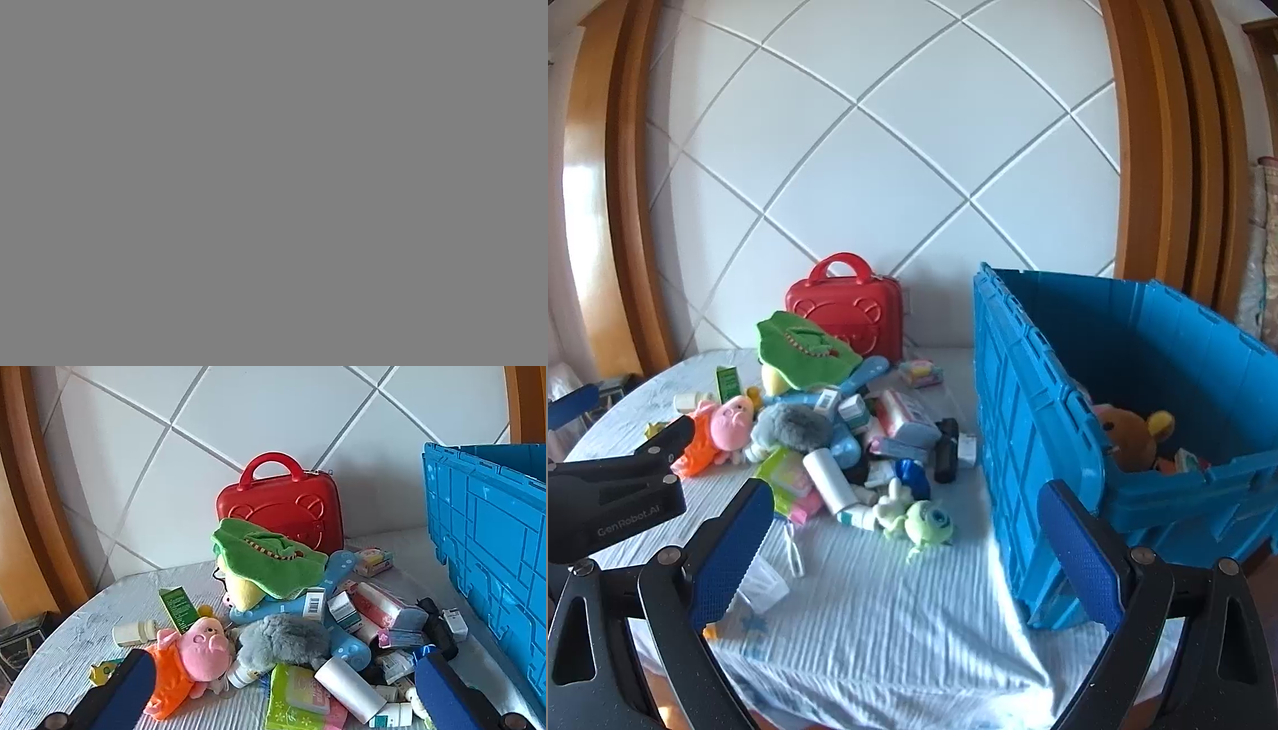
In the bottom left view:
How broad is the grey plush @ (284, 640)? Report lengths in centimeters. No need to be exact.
approx. 7 centimeters

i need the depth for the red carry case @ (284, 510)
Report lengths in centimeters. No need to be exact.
approx. 75 centimeters

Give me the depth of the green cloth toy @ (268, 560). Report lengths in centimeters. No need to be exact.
approx. 54 centimeters

